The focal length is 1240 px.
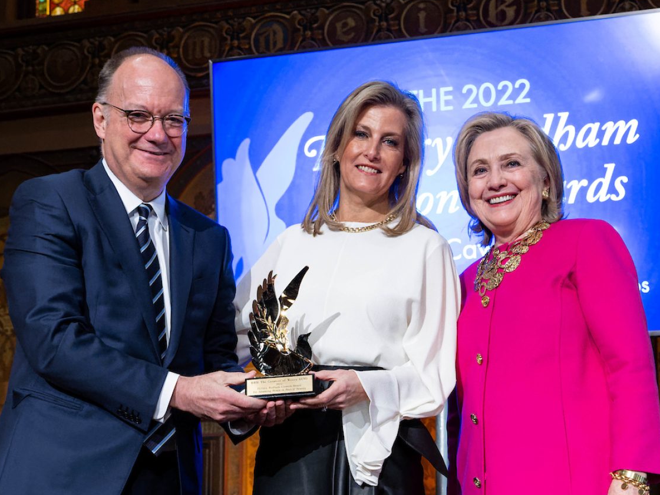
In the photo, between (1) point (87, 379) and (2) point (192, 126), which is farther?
(2) point (192, 126)

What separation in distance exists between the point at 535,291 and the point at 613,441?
362mm

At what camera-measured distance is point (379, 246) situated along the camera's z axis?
268 cm

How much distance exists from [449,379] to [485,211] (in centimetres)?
41

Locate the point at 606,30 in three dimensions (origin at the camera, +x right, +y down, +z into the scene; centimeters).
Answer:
(100, -78, 441)

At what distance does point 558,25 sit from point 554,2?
113 centimetres

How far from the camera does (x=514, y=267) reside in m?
2.71

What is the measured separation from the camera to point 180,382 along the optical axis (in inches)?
94.8

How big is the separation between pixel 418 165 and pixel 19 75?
433 centimetres

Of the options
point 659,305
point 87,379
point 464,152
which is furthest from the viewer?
point 659,305

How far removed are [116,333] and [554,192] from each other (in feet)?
3.38

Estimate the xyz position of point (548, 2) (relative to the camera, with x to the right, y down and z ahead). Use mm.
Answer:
(992, -1114, 5570)

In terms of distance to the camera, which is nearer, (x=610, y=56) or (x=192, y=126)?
(x=610, y=56)

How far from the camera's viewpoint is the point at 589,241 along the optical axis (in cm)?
262

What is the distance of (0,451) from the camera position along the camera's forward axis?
239 cm

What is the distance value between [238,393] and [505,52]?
2.56 m

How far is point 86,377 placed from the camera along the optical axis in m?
2.35

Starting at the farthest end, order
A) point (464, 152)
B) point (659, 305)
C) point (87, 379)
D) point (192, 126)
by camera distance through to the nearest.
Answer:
1. point (192, 126)
2. point (659, 305)
3. point (464, 152)
4. point (87, 379)

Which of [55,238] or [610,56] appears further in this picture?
[610,56]

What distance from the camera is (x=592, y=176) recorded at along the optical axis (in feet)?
14.3

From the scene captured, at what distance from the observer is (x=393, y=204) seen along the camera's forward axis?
2.80m

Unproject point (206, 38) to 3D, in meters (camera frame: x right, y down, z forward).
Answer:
(-0.62, -1.05, 6.25)

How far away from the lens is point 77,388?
7.79 feet
